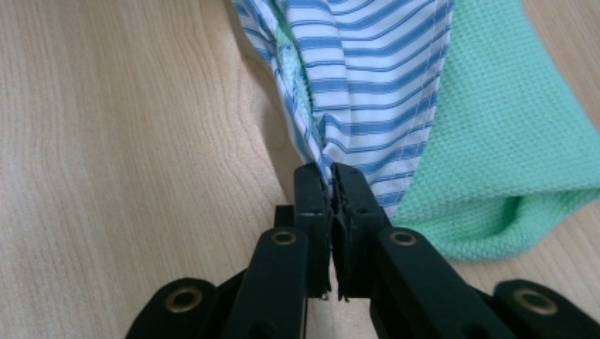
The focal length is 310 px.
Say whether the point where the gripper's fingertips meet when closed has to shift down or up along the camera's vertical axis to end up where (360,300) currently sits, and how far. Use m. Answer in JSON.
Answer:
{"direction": "down", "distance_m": 0.044}

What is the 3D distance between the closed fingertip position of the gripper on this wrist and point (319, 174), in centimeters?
2.2

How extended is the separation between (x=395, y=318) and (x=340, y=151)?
0.05m

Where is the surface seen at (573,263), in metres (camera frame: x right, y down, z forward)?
(0.123, 0.043, 0.137)

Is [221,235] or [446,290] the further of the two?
[221,235]

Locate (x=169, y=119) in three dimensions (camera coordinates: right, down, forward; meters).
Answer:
(-0.052, -0.020, 0.121)

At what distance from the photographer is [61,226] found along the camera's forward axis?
10.6cm

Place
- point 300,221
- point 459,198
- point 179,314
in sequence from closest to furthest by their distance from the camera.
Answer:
1. point 179,314
2. point 300,221
3. point 459,198

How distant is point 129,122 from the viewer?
0.12 metres

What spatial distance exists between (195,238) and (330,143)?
0.198 ft

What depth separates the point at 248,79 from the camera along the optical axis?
0.431 feet

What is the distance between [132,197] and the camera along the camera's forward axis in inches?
4.41

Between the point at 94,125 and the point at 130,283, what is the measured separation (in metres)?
0.06

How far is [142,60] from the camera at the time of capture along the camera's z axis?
0.411 ft

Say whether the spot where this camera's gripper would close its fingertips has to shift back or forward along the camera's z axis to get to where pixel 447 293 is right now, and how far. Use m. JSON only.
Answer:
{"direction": "back", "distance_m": 0.059}

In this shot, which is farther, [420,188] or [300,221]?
[420,188]

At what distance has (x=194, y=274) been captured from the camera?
10.9cm

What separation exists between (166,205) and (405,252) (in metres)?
0.09

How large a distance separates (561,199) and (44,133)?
0.19 meters

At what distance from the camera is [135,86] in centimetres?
12.2

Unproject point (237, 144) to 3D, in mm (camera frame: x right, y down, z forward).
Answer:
(-25, -10, 124)

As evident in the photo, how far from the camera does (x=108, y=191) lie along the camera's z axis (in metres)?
0.11

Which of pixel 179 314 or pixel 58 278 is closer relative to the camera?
pixel 179 314

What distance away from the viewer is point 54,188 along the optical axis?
0.355 feet

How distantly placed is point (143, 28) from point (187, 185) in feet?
0.23

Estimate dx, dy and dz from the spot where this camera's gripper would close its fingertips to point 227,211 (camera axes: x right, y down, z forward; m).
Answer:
(-0.036, 0.009, 0.004)

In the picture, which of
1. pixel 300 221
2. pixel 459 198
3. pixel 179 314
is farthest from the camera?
pixel 459 198
